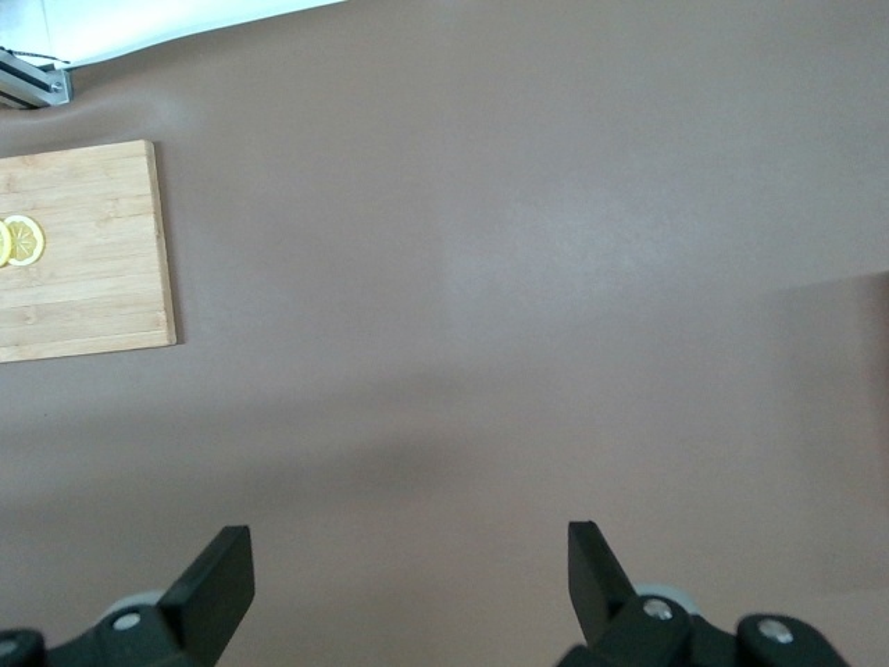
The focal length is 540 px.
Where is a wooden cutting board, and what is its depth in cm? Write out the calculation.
Location: (93, 295)
Opposite edges: (66, 150), (88, 353)
Apparent span = √((88 − 66)² + (353 − 150)²) = 204 px
Real span ≈ 24.0 cm
Depth = focal length × real span / apparent span = 540 × 24.0 / 204 = 63.5 cm
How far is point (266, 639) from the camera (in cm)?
64.6
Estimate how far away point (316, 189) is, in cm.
61.4
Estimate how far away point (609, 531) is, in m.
0.60
